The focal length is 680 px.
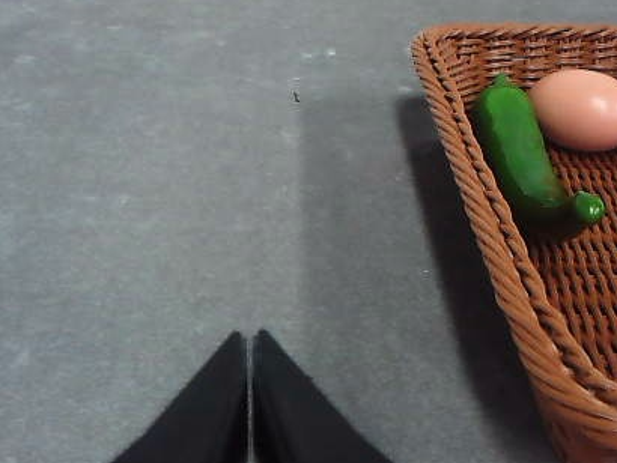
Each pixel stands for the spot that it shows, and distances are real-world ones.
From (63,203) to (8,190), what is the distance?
0.119ft

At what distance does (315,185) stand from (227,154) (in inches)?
2.38

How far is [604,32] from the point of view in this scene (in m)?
0.408

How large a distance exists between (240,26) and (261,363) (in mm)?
509

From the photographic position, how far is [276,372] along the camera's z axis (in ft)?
0.345

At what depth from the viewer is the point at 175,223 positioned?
1.138 feet

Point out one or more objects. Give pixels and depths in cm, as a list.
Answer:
- green pepper [519, 145]: 34.7 cm

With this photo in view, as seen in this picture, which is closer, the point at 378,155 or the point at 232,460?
the point at 232,460

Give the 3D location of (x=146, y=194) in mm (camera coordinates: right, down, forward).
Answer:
(-88, -20, 366)

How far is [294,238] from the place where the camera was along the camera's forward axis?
34.1cm

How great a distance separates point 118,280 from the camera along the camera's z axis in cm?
31.0

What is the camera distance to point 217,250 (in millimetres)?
331

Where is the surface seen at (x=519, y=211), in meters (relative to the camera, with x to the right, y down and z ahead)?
(0.094, -0.010, 0.317)

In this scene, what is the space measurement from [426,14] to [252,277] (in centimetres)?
38.1

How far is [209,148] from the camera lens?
1.337 ft

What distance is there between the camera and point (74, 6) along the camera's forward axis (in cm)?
61.4

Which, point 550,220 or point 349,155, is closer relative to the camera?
point 550,220
